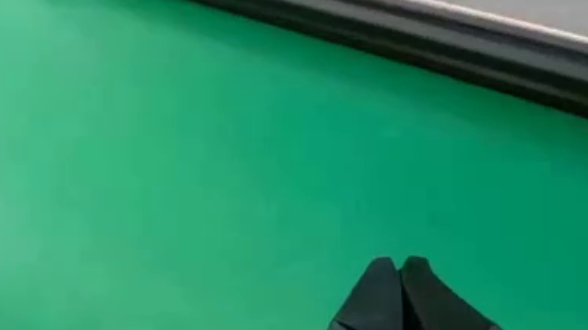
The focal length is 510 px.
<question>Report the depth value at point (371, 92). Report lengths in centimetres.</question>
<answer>21.4</answer>
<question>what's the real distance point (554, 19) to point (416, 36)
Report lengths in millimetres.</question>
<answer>1613</answer>
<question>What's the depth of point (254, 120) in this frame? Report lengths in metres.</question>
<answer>0.222</answer>
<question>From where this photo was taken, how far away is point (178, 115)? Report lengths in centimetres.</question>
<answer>23.6</answer>
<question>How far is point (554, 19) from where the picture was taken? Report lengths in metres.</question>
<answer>1.554</answer>
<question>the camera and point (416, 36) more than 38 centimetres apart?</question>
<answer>no</answer>
